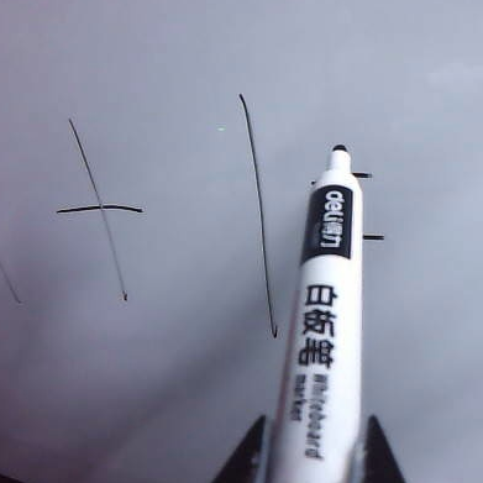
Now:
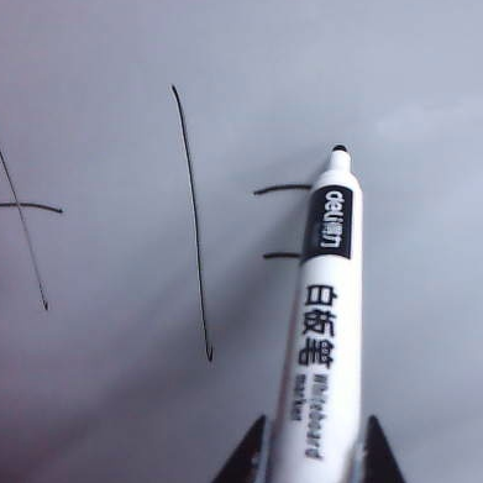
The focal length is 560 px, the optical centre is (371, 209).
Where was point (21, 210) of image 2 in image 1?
[104, 212]
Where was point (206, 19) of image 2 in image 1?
[268, 38]
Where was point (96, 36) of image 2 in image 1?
[172, 57]
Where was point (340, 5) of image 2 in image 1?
[383, 21]
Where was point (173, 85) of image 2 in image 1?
[241, 95]
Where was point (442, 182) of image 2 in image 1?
[477, 167]
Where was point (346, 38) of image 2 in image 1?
[389, 48]
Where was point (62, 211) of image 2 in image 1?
[141, 211]
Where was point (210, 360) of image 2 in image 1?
[275, 337]
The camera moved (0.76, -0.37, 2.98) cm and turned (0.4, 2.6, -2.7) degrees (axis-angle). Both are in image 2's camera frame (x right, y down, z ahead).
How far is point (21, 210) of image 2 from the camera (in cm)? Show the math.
Match in image 1: (104, 212)
Lens distortion: small
Corrected for the turn = (104, 212) rotated by (-0.4, -2.6, 2.7) degrees = (72, 203)
Shift in x = 72 - 21 = 51 px
Pixels from centre = 72 - 371 = -299 px
Depth = (focal length · move right - pixels from centre · move ahead) / shift = (560 · 0.76 - (-299) · 2.98) / 51 = (425.6 - (-891.02)) / 51 = 1316.62 / 51 = 25.8 cm
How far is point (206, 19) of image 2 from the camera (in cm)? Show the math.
Match in image 1: (268, 38)
Lens distortion: small
Corrected for the turn = (268, 38) rotated by (-0.4, -2.6, 2.7) degrees = (250, 35)
Shift in x = 250 - 206 = 44 px
Pixels from centre = 250 - 371 = -121 px
Depth = (focal length · move right - pixels from centre · move ahead) / shift = (560 · 0.76 - (-121) · 2.98) / 44 = (425.6 - (-360.58)) / 44 = 786.18 / 44 = 17.9 cm
